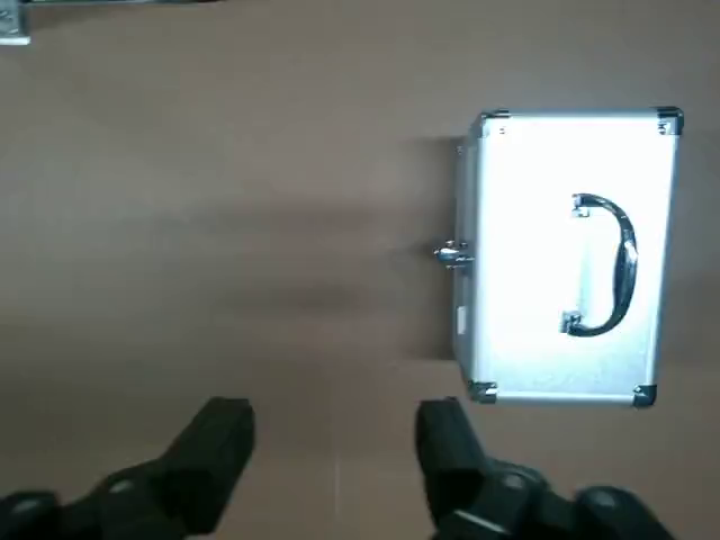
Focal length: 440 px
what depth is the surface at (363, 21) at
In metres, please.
0.485 metres
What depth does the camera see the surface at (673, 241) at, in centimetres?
48.2 centimetres
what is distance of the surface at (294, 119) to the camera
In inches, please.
20.0 inches
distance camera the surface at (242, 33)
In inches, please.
19.7 inches
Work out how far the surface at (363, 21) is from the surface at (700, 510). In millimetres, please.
697 millimetres
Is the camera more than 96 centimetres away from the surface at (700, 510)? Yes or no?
no
